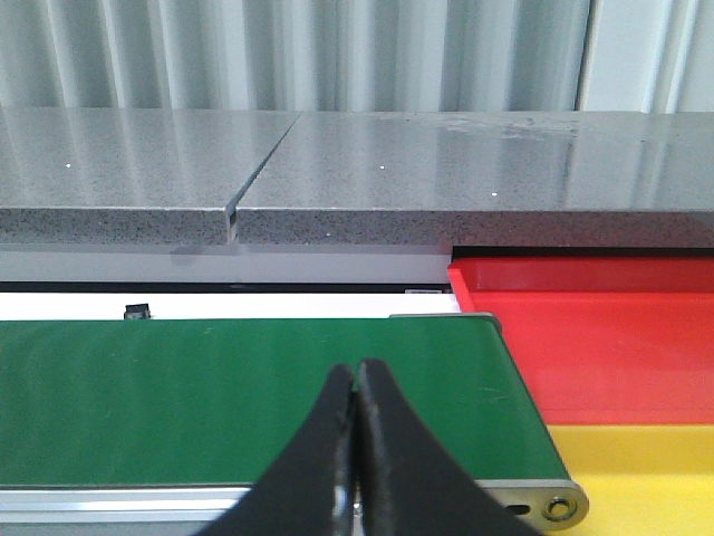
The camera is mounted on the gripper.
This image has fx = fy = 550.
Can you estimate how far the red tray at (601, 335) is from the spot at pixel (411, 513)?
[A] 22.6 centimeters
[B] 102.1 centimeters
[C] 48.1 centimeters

[C]

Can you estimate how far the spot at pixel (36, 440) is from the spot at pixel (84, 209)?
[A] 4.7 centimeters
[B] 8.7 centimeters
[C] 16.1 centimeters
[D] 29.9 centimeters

[D]

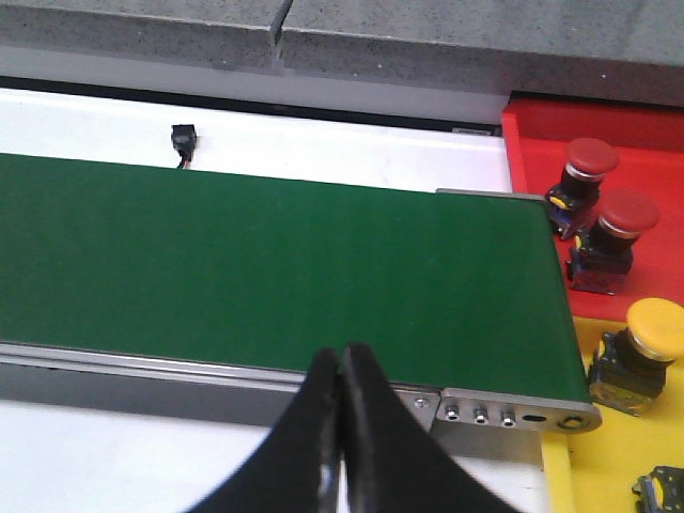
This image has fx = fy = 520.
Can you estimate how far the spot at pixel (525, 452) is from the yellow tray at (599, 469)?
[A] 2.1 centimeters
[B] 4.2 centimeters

[B]

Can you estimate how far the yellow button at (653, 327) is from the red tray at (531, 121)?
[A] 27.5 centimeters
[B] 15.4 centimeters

[A]

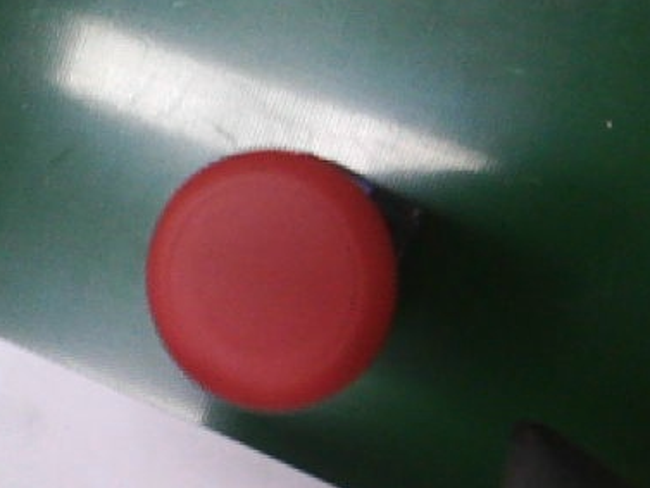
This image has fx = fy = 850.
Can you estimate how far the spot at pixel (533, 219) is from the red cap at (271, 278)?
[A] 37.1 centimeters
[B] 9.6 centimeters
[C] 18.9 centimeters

[B]

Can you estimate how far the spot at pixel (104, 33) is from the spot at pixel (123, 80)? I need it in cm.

1.2 centimeters

